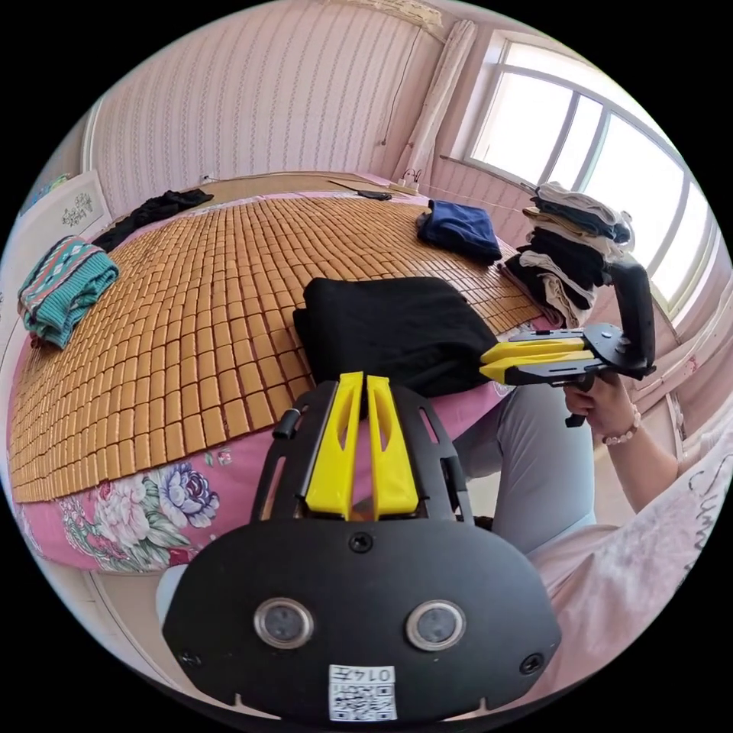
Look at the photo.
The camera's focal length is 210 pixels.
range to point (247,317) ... 32 centimeters
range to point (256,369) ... 27 centimeters
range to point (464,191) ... 155 centimeters
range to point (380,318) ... 32 centimeters
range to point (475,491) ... 82 centimeters
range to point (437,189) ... 176 centimeters
